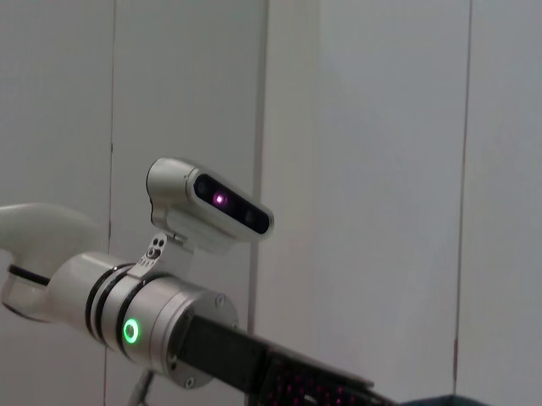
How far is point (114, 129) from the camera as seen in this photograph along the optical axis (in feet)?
3.52

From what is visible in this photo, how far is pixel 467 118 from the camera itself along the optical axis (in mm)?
534

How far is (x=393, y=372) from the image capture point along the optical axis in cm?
66.1

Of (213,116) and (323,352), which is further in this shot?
(213,116)

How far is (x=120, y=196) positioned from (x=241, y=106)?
32.6 centimetres

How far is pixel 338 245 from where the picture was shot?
2.596 ft

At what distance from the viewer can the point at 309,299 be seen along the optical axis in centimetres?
88.8

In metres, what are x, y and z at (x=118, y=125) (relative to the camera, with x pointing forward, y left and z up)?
(1.074, 0.330, 0.164)

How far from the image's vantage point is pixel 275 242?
1.03m

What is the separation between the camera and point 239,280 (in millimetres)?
1159

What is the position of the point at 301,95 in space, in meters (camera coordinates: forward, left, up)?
(0.925, -0.045, 0.197)

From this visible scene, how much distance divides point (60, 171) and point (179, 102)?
28.2 centimetres

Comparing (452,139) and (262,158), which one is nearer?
(452,139)

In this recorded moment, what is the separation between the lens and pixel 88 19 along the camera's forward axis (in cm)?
104.1

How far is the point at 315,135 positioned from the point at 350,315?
0.31 meters

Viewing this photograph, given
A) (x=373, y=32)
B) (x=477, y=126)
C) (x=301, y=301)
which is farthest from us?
(x=301, y=301)

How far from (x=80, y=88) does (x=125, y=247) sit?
340 mm

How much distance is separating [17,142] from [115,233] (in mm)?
262

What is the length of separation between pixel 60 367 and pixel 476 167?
3.210 feet

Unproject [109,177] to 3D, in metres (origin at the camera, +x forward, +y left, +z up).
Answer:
(1.079, 0.350, 0.057)

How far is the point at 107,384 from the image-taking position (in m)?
1.14

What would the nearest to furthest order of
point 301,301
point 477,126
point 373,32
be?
point 477,126
point 373,32
point 301,301
